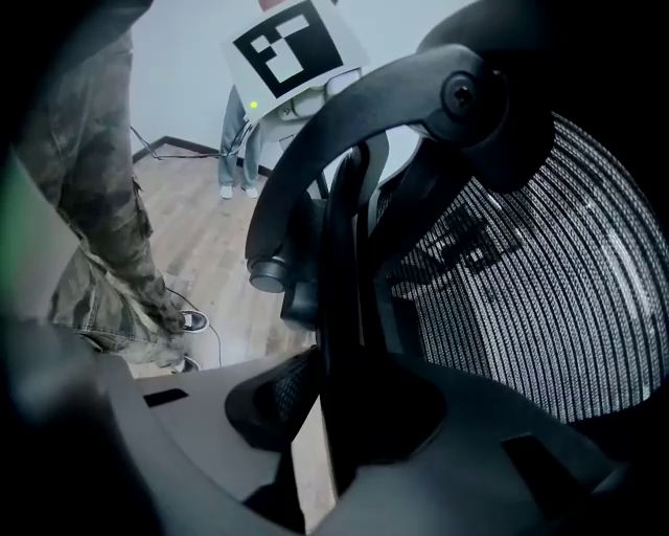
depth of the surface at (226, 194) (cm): 103
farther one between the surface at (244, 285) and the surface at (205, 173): surface at (205, 173)
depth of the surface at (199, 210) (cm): 88
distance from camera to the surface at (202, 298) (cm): 68
